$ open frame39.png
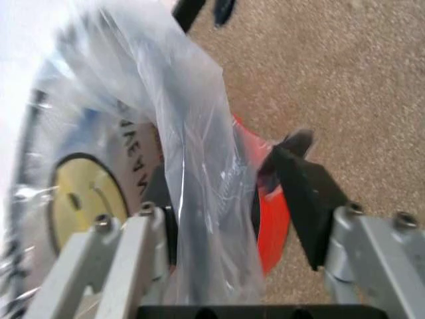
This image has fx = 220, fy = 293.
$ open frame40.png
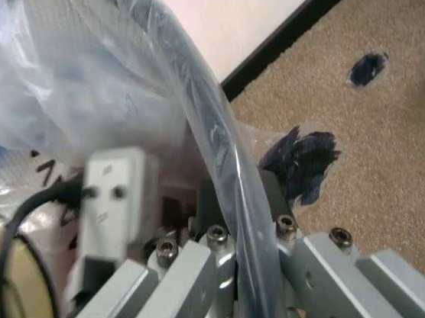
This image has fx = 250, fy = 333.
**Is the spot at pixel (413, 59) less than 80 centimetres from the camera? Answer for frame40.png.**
Yes.

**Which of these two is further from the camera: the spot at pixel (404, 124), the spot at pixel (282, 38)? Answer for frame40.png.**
The spot at pixel (282, 38).

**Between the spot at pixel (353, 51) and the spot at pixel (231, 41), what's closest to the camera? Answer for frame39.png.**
The spot at pixel (353, 51).

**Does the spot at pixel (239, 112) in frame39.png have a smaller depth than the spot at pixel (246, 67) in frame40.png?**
Yes.

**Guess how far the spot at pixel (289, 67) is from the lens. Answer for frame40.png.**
52.1 centimetres.

